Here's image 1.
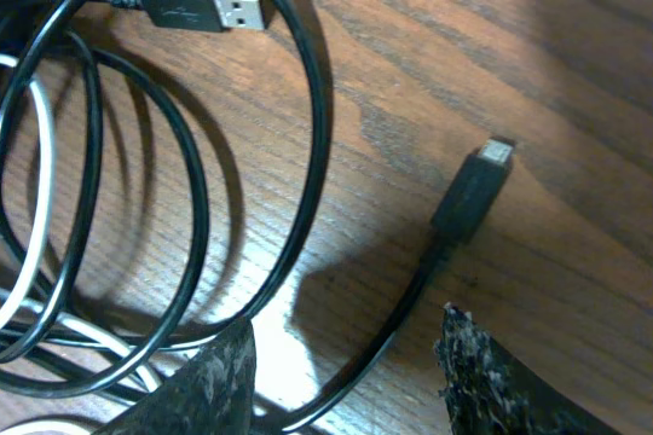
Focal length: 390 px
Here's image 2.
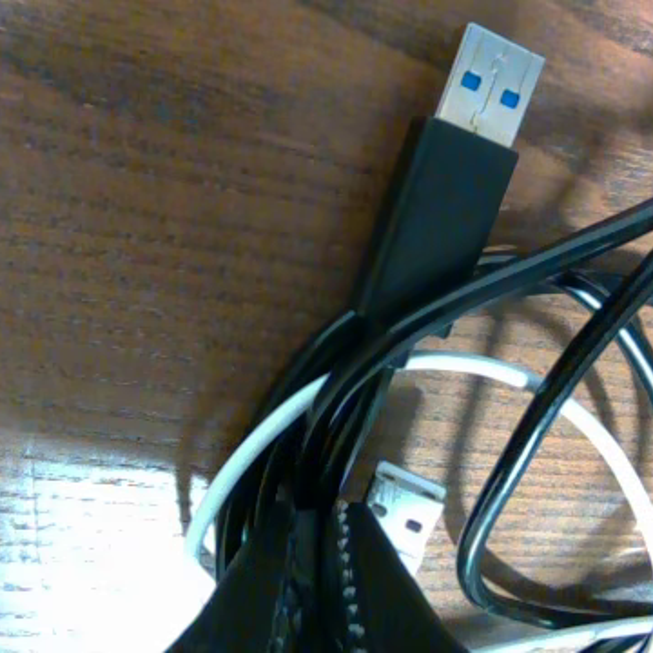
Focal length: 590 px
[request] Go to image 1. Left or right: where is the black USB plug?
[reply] right
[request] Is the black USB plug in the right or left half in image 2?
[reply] right
